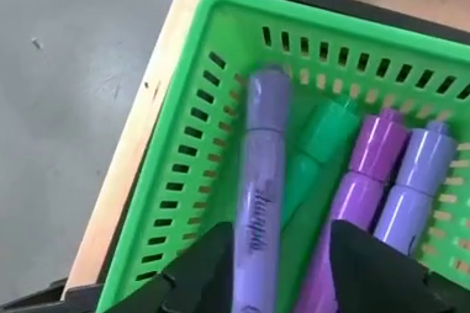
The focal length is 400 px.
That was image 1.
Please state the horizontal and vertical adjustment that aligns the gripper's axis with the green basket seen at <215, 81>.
2.3 cm left, 3.2 cm up

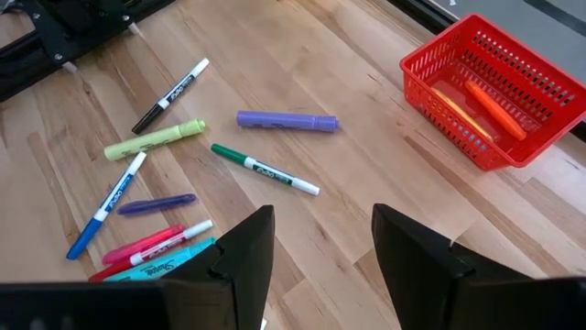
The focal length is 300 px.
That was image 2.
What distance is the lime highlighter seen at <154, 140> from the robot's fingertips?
approximately 31.2 cm

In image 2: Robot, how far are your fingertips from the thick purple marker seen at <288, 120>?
approximately 24.8 cm

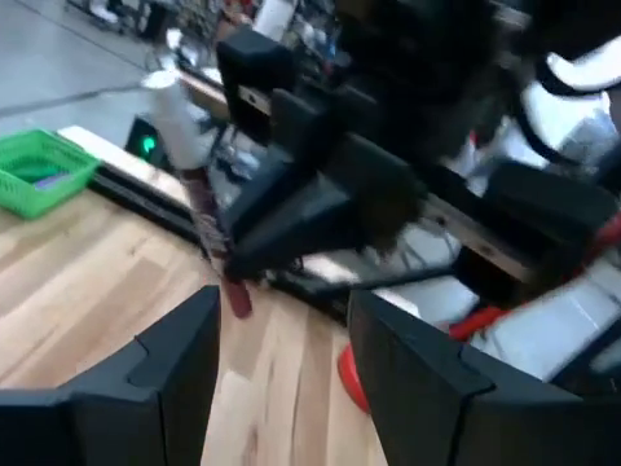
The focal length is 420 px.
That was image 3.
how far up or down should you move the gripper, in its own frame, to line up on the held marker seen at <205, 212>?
1.3 cm up

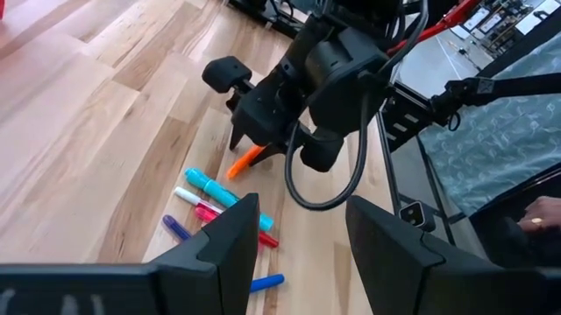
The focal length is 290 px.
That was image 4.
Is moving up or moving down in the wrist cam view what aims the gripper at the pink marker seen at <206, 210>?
down

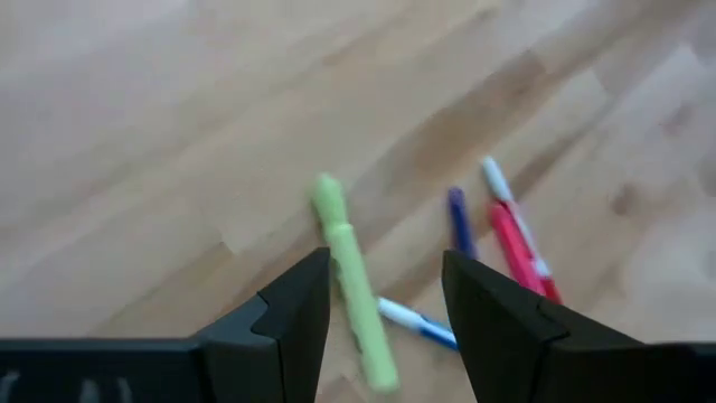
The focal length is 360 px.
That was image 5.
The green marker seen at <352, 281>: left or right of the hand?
left

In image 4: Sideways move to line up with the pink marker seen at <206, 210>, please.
9.8 cm left

